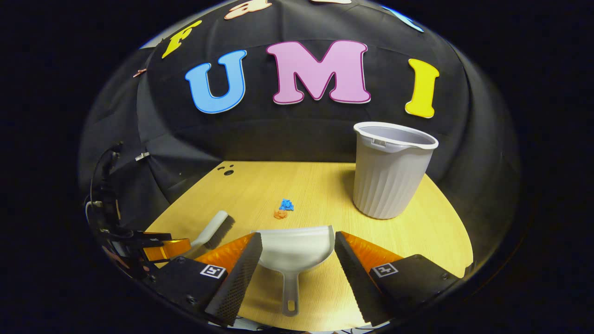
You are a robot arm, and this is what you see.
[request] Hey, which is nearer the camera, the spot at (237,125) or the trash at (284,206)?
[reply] The trash at (284,206).
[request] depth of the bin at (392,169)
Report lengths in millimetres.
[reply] Approx. 261 millimetres.
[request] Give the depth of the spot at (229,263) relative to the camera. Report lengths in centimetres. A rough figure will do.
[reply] Approx. 8 centimetres.
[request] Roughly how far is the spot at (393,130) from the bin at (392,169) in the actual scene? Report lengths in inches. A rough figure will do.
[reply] Approx. 8 inches.
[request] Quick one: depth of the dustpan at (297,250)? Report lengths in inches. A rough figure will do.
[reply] Approx. 12 inches.
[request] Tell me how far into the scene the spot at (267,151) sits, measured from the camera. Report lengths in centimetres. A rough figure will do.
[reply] Approx. 69 centimetres.
